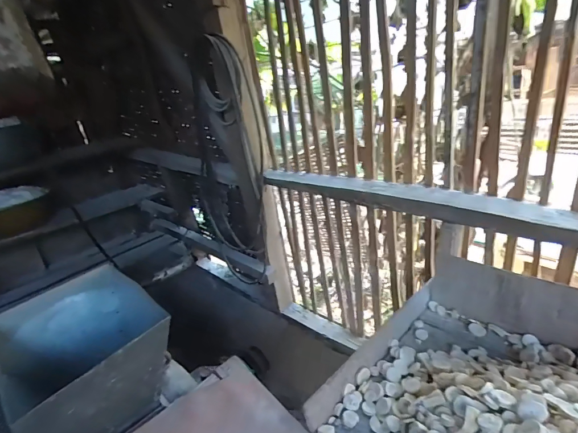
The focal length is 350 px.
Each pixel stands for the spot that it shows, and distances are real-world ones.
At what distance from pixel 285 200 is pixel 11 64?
843 millimetres

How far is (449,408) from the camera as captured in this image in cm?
56.7

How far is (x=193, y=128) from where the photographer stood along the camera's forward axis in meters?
1.52

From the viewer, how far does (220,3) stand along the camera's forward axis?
1038mm

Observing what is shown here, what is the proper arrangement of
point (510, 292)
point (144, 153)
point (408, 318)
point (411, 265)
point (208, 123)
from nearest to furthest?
point (510, 292) < point (408, 318) < point (411, 265) < point (208, 123) < point (144, 153)

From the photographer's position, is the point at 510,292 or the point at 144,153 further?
the point at 144,153

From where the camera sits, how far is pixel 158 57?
1.42m

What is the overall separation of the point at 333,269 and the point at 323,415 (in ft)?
2.25

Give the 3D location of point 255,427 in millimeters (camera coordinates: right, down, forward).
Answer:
(-61, 383, 625)

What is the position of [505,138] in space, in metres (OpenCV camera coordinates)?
(0.658, -0.237, 1.062)

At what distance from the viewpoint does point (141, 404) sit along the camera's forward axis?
23.81 inches

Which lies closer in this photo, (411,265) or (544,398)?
(544,398)

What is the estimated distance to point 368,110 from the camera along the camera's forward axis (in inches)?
37.38

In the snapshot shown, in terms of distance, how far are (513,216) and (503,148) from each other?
42.3 centimetres

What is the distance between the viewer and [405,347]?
2.528 ft

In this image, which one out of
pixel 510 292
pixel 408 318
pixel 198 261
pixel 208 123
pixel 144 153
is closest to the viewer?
pixel 510 292

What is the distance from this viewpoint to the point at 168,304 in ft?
5.80

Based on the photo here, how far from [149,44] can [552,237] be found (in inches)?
57.90

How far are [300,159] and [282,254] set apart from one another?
16.60 inches

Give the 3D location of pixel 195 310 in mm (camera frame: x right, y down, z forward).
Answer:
(-487, 487, 1800)

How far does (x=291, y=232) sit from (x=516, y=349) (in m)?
0.82

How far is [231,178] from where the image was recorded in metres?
1.42
